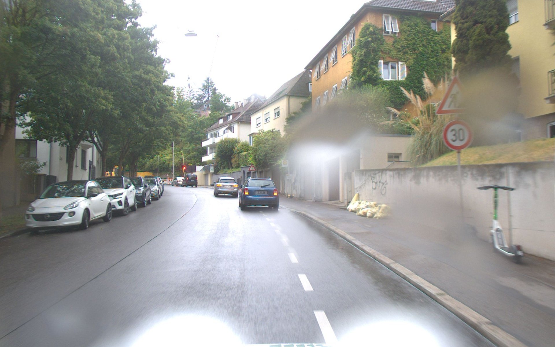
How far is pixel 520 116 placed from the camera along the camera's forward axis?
1880 cm

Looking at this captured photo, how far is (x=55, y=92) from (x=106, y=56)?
4.92 metres

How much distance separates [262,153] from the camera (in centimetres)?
4085

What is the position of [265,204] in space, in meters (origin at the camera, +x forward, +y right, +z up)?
(20.49, -0.71, -1.42)

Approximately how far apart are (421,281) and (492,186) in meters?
2.74

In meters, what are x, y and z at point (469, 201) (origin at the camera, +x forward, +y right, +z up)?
(10.15, 4.08, -0.65)

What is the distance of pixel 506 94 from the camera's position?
18.5 metres

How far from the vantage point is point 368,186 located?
58.7ft

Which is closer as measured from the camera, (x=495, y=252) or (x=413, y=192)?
(x=495, y=252)

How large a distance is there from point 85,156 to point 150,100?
18.4 m

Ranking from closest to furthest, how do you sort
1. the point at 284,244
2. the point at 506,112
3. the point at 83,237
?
1. the point at 284,244
2. the point at 83,237
3. the point at 506,112

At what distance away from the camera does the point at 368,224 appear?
13074 millimetres

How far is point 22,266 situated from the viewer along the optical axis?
8444 millimetres

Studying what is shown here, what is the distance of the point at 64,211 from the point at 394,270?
10.3 meters

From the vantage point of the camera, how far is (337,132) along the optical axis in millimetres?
27789

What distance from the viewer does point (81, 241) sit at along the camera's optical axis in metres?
11.4

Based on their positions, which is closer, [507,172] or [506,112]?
[507,172]

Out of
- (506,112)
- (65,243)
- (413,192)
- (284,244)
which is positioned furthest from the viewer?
(506,112)

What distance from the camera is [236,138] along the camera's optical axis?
68480mm

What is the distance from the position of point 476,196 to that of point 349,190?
1119cm

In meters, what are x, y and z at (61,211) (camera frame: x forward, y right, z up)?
(13.72, -6.49, -1.15)

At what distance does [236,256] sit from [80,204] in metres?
7.52

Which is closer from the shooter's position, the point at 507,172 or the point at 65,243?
the point at 507,172
